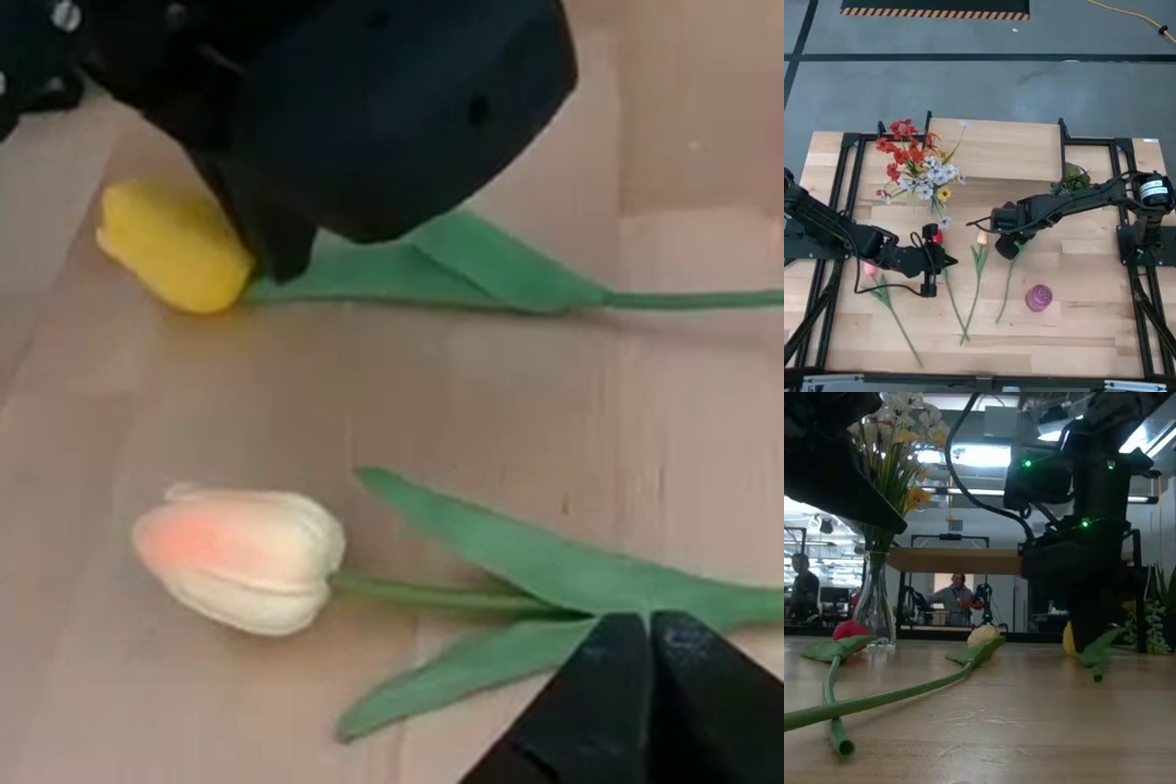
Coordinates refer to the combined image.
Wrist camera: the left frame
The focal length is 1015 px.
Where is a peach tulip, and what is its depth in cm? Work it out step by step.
Location: (242, 554)
Endpoints: (137, 556), (340, 566)
Size in the image = sqrt((340 - 137)**2 + (566 - 556)**2) = 203 px
True size ~ 4.8 cm
Distance from the camera = focal length * true size / size in the image = 1015 * 4.8 / 203 = 24.0 cm
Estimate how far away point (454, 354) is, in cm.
28.9
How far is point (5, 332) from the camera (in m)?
0.329
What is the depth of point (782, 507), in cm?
24.3
